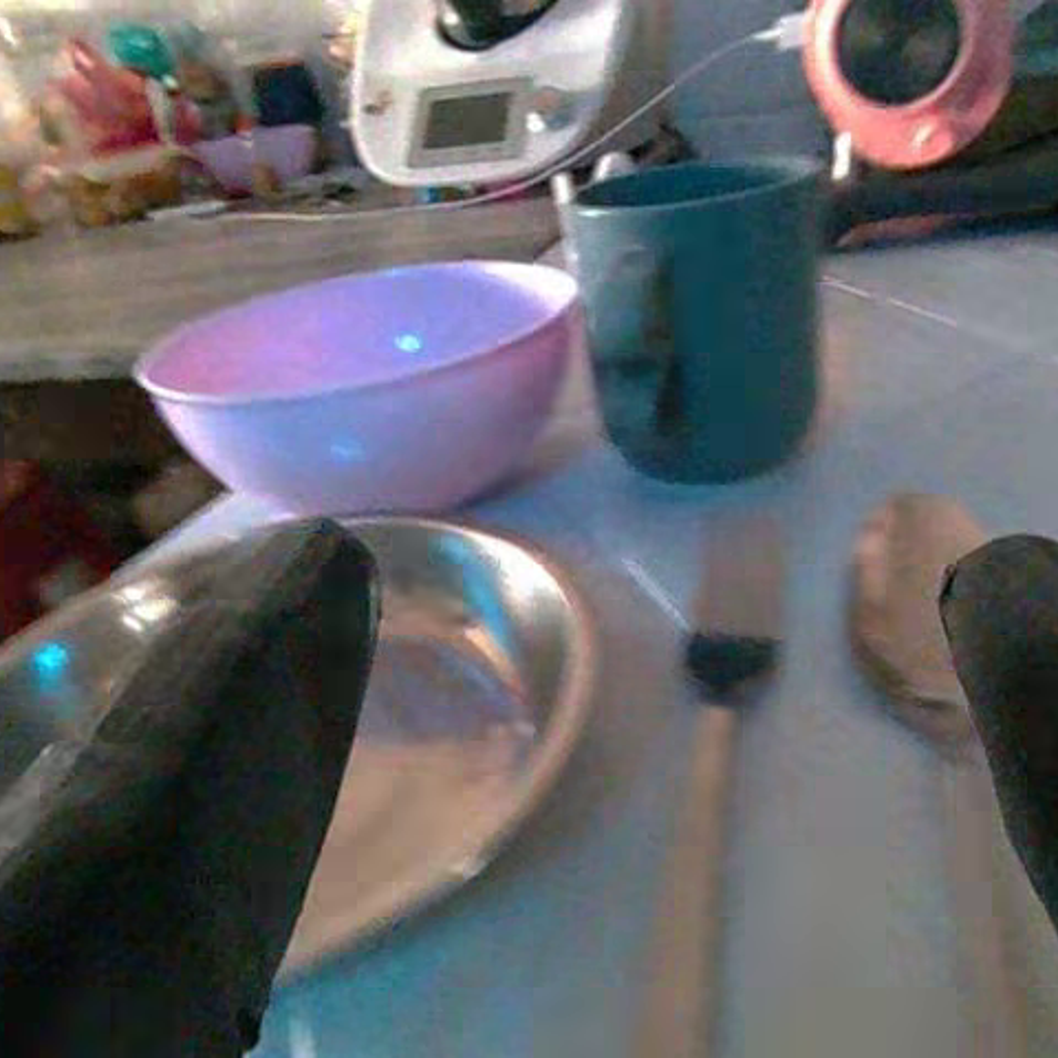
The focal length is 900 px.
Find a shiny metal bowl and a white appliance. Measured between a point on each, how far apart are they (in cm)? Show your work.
Shiny metal bowl: at (474, 715), depth ≈ 19.4 cm
White appliance: at (450, 111), depth ≈ 81.6 cm
Gap across the image ≈ 43.3 cm
Depth gap = 81.6 − 19.4 = 62.2 cm
Distance = √(gap across the image² + depth gap²) = √(43.3² + 62.2²) = 75.8 cm
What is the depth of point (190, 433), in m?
0.252
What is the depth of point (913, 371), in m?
0.347
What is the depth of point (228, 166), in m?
1.005
